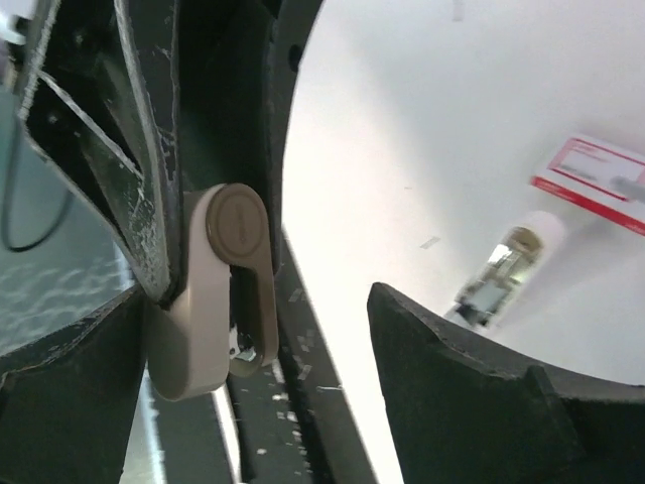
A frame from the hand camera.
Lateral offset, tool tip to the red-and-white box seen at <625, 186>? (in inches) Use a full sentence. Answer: The arm's lateral step to align the jaws with the red-and-white box seen at <625, 186> is 8.0 inches to the right.
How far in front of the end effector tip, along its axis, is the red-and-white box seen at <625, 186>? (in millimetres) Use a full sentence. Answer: The along-axis distance from the fingertips to the red-and-white box seen at <625, 186> works out to 92 millimetres.
